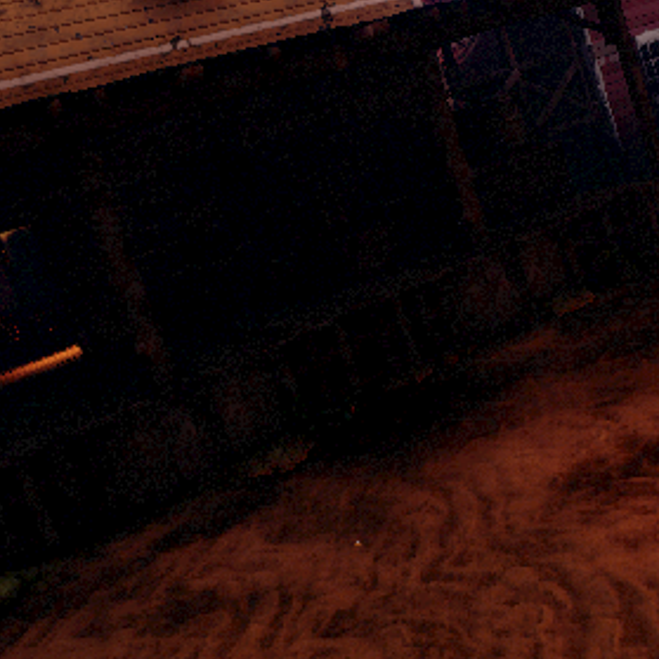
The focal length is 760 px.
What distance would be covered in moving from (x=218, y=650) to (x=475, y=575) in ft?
4.94

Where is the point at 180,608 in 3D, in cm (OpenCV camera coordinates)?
(-95, 178, 502)

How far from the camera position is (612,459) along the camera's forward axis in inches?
189

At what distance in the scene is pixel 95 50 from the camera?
416 inches

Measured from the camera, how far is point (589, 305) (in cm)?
866

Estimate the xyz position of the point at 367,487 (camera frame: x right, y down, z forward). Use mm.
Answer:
(297, 1181, 5824)

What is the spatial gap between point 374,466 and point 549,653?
295cm

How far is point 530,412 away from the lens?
612 centimetres

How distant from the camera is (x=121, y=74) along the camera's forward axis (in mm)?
10729

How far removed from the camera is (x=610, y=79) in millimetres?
17294

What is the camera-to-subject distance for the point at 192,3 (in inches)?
438

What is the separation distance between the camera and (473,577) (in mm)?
4138

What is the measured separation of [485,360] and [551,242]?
2083mm

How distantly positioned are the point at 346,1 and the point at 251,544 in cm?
968

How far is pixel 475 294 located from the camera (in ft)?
28.3

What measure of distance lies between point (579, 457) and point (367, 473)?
1.78 metres

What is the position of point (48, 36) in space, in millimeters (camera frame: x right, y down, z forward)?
(-3865, -4075, 10296)
